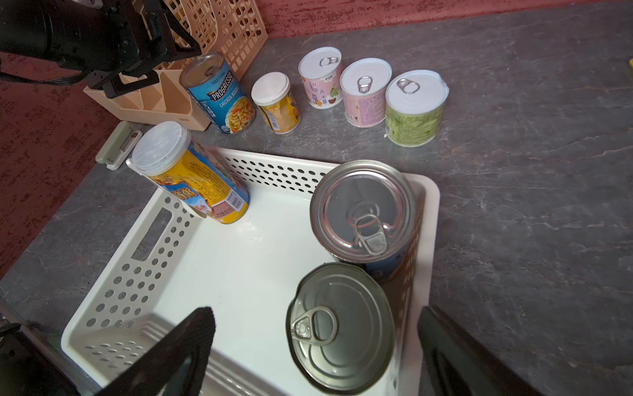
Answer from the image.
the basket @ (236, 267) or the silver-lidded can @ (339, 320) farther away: the basket
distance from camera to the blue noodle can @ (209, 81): 0.358 m
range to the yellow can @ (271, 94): 0.352 m
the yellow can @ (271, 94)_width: 0.057 m
